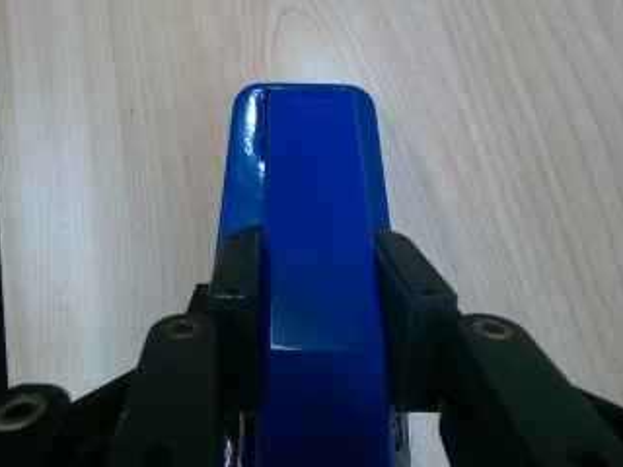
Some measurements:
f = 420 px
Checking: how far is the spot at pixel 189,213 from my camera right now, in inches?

approx. 6 inches

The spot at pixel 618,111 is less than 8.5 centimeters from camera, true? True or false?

false

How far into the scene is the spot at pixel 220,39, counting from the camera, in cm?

approx. 17 centimeters

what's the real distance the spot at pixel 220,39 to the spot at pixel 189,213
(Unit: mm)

approx. 72 millimeters

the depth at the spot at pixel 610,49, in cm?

approx. 16 centimeters

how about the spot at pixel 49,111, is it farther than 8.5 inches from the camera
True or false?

false

